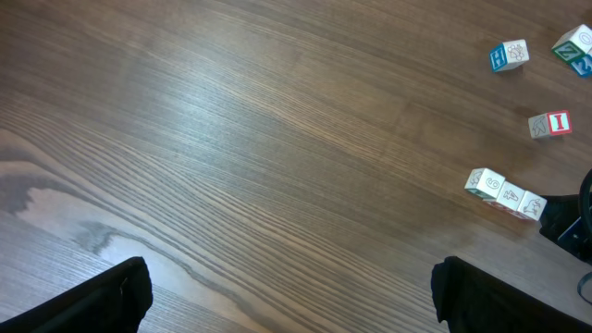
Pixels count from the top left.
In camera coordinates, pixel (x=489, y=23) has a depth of 44 centimetres.
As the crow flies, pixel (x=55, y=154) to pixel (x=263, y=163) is 29 centimetres.
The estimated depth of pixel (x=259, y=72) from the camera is 42 centimetres.
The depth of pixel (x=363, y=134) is 42 centimetres.
